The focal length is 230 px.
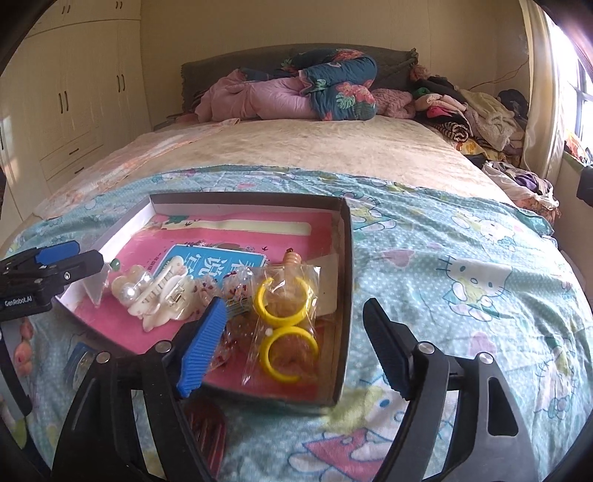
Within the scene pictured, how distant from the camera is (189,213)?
0.31 metres

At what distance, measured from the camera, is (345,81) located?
0.94 meters

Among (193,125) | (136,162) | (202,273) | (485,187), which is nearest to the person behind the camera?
(202,273)

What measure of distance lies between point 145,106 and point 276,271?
3.10 m

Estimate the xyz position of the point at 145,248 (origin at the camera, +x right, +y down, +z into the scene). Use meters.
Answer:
(-0.196, 0.007, 0.255)

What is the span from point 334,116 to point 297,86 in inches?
10.82

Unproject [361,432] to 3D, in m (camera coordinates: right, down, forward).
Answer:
(0.041, 0.116, 0.100)

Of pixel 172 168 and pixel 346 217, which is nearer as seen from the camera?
pixel 346 217

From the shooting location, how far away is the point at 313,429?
0.345 feet

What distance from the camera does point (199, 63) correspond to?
153.8cm

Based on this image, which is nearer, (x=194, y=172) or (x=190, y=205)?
(x=190, y=205)

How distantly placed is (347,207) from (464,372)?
208 millimetres

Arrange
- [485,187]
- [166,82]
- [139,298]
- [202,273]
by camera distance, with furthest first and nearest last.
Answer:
[166,82] > [485,187] > [202,273] > [139,298]

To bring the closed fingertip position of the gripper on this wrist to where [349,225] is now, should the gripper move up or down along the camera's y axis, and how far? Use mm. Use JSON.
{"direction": "up", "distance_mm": 54}

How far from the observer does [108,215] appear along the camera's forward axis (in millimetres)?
311

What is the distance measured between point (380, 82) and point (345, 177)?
162.0 cm

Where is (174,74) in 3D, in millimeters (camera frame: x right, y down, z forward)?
(-1316, -1861, 1726)

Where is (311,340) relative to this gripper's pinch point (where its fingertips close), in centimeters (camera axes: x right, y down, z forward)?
(0.9, 2.4, 0.3)

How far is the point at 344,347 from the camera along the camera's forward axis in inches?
4.80

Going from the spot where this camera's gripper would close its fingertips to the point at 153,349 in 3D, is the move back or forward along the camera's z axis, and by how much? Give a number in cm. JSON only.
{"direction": "back", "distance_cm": 6.3}

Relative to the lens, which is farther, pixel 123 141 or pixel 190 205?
pixel 123 141

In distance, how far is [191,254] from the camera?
24.2cm

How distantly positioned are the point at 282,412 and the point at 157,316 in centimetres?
12.4

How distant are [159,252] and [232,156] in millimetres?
361

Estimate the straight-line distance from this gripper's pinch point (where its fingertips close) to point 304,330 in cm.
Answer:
1.9

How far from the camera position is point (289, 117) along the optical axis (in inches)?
40.28

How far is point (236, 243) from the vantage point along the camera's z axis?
0.846 feet
